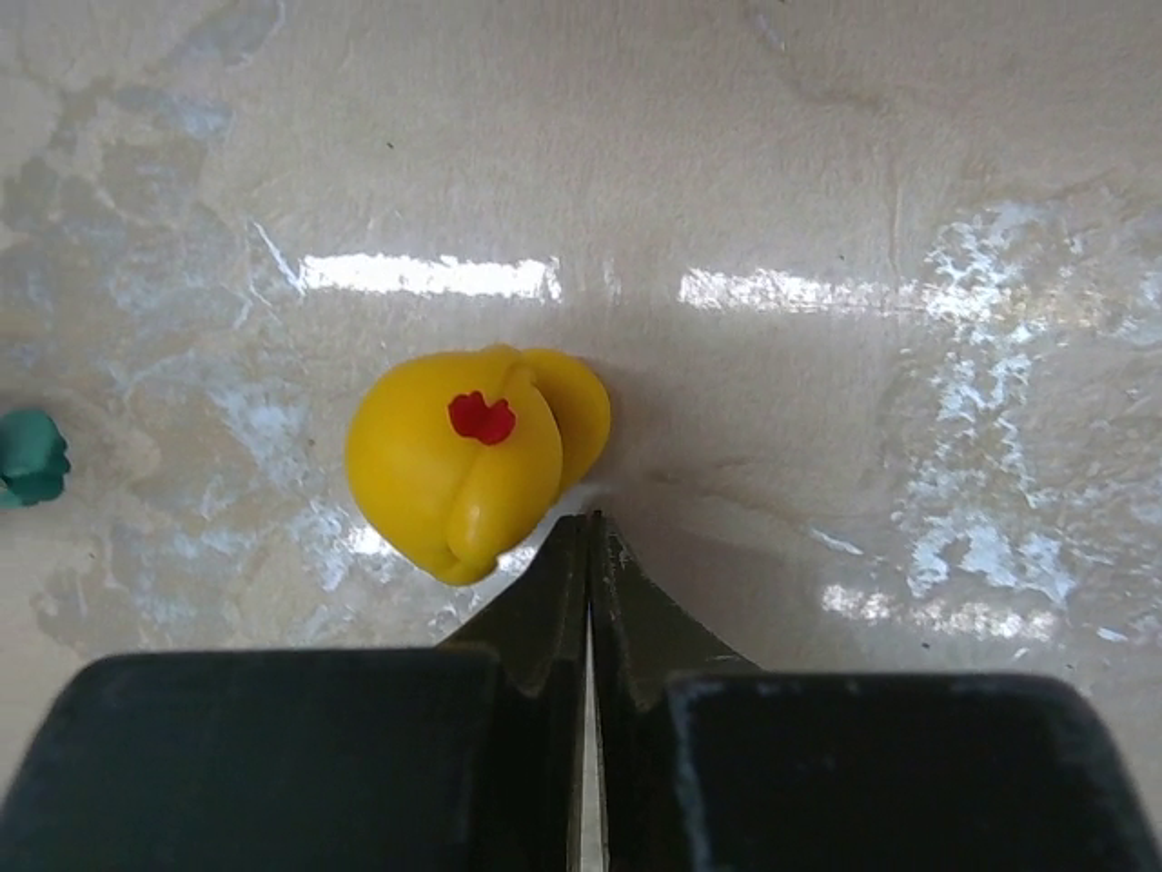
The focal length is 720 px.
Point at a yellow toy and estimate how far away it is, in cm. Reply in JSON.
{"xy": [465, 440], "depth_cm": 10.1}
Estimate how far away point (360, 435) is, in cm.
11.1
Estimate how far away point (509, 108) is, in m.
0.147
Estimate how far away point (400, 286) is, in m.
0.157
